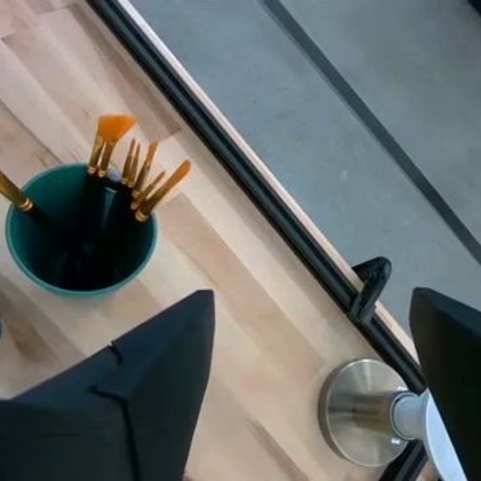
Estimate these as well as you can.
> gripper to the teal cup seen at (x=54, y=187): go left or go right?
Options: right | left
left
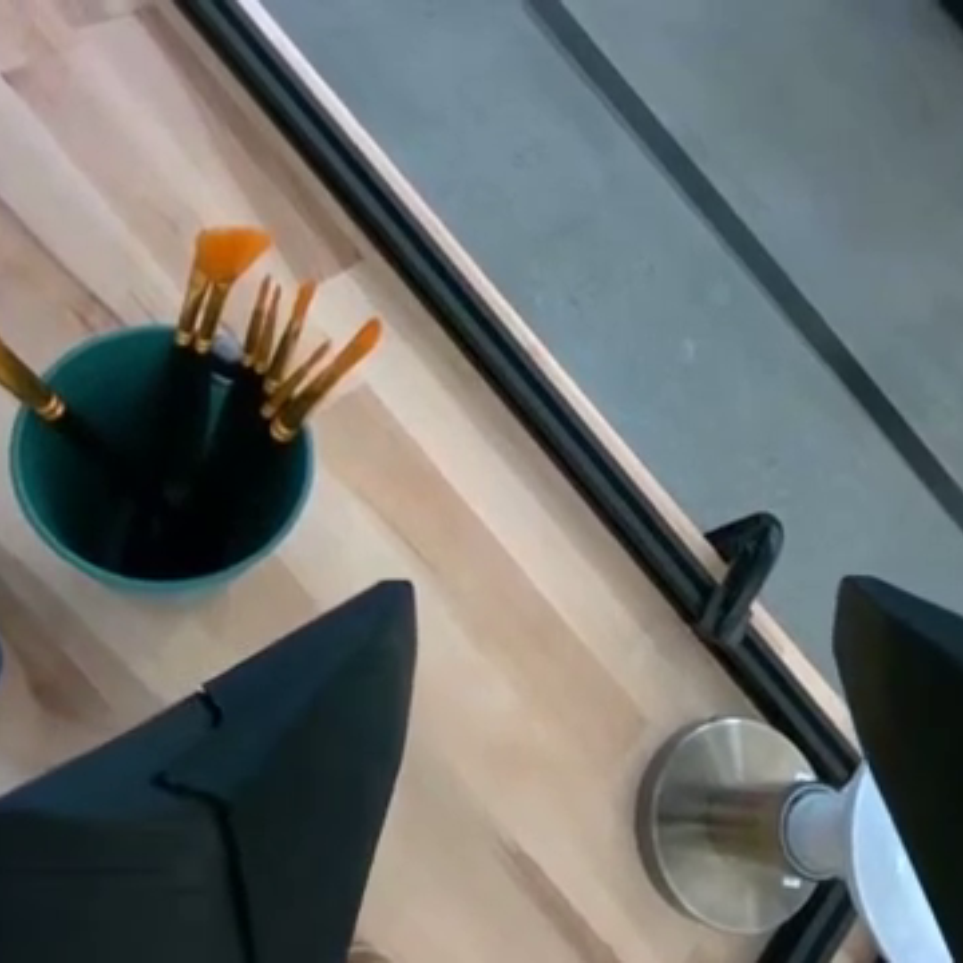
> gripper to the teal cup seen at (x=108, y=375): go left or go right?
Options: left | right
left
